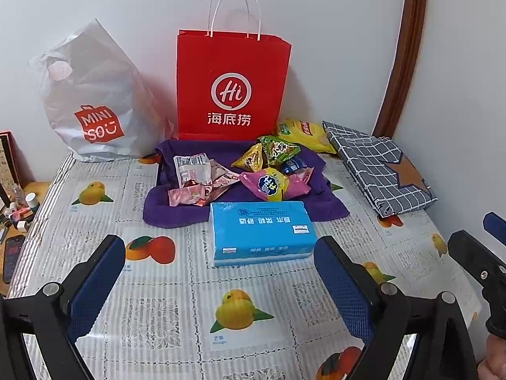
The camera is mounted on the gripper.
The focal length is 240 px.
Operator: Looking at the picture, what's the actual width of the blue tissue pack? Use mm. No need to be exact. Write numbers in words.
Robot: ninety-three millimetres
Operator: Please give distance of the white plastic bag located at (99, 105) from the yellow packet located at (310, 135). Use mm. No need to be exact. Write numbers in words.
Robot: five hundred eighteen millimetres
